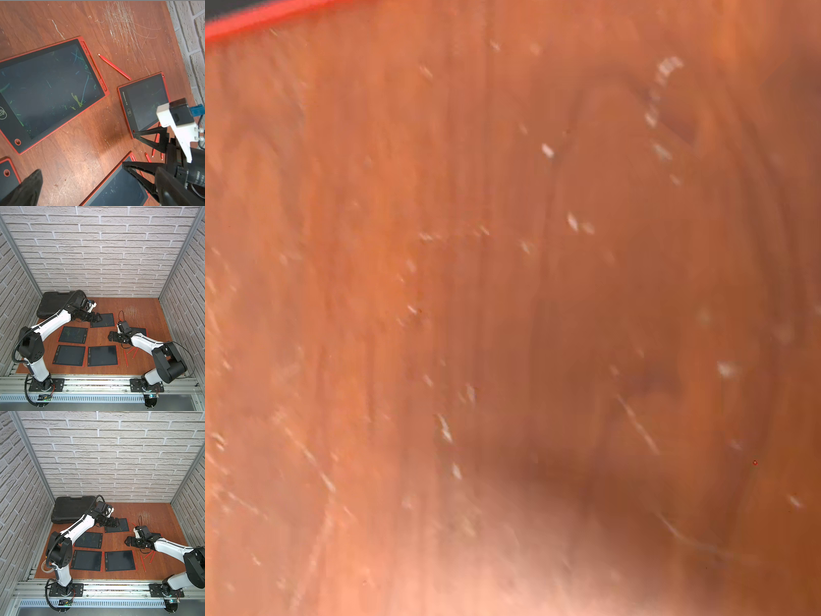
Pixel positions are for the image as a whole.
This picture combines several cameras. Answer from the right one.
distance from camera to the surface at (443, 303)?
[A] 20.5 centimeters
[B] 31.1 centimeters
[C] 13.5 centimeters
[C] 13.5 centimeters
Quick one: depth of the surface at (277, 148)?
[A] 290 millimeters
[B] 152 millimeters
[B] 152 millimeters
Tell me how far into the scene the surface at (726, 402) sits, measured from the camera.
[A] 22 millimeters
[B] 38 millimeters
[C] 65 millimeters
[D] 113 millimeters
[D] 113 millimeters
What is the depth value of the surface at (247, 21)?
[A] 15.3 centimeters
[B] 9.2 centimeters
[A] 15.3 centimeters
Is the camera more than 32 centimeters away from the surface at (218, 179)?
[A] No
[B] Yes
[A] No
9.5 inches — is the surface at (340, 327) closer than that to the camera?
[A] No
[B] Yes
[B] Yes
